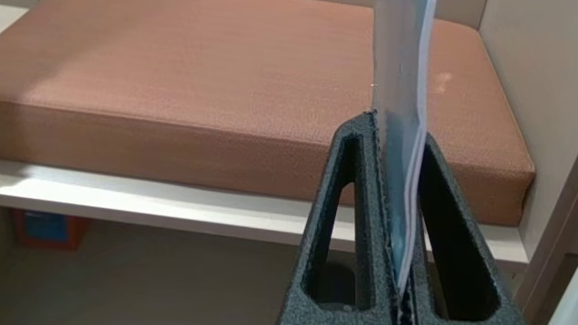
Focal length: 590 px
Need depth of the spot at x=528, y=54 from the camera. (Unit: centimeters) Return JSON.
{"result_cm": 74.6}
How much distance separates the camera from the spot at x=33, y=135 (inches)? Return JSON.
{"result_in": 26.9}
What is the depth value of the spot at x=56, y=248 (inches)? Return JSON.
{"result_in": 42.0}
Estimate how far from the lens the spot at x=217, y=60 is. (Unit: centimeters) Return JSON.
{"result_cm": 77.3}
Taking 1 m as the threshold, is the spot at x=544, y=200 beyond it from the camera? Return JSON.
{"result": false}
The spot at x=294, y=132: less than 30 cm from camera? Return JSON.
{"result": false}
